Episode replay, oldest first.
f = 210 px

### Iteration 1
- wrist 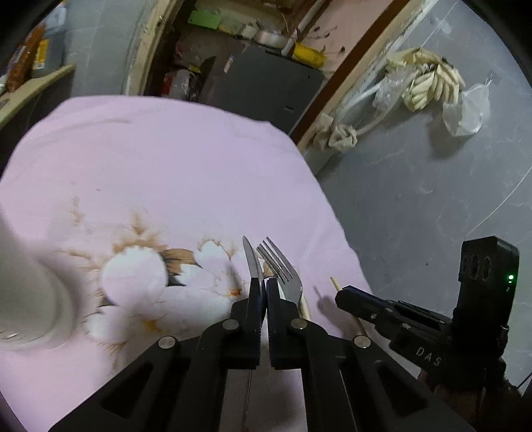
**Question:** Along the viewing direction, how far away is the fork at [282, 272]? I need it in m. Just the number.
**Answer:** 0.171

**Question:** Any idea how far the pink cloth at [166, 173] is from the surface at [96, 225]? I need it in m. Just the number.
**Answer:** 0.091

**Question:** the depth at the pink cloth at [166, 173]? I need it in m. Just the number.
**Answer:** 0.188

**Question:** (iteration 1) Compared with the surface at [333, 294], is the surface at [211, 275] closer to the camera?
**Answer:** yes

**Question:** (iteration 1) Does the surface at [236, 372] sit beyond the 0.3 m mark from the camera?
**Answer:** no


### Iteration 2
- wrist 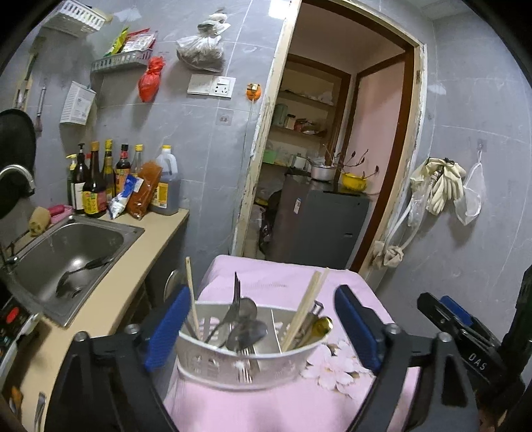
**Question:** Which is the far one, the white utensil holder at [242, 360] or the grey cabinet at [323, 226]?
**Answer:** grey cabinet

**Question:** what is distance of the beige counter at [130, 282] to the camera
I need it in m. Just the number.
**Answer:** 0.364

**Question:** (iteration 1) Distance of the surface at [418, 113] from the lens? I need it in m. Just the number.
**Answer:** 0.465

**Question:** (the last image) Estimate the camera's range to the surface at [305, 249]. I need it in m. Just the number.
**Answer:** 1.367

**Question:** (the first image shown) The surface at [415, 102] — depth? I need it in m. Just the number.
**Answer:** 0.422

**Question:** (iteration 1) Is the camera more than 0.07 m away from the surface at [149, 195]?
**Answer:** yes

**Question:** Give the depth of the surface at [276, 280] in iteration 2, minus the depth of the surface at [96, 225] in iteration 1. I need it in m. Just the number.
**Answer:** 0.369

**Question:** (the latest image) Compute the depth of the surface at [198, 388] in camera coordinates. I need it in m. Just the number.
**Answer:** 0.222

